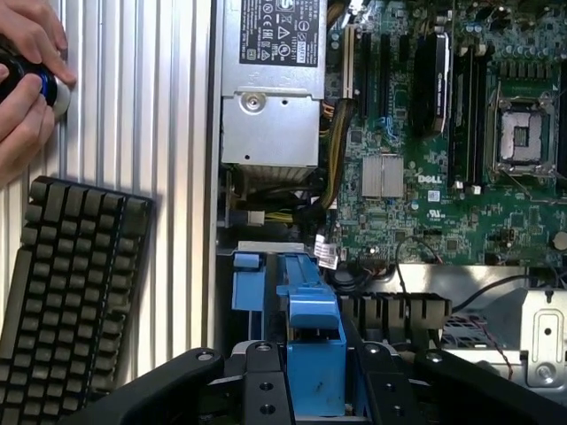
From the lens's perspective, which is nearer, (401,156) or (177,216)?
(401,156)

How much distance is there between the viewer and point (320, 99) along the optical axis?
0.227 meters

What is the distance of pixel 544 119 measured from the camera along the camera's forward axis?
383 mm

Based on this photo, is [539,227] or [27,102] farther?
[539,227]

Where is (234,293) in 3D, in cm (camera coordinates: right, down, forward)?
(-3.3, 5.2, 23.5)

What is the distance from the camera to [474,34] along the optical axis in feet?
1.232

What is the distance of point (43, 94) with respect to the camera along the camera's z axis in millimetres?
353

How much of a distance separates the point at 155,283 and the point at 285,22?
30.4 cm

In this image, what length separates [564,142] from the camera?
382mm

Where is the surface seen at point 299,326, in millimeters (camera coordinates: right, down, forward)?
(6, 38, 121)

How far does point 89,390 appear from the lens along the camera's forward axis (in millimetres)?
361

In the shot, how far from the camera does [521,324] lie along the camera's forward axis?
0.994 feet

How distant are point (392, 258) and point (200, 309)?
0.224m

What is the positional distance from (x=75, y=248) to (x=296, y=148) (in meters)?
0.268

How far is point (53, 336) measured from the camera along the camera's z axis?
35.7 centimetres

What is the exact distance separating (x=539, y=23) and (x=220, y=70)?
1.251 ft

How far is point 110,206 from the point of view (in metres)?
0.355

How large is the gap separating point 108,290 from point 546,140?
1.653 feet

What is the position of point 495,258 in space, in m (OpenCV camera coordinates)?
(0.229, 0.046, 0.372)

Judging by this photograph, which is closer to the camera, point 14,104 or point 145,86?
point 14,104

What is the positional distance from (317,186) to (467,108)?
0.644ft
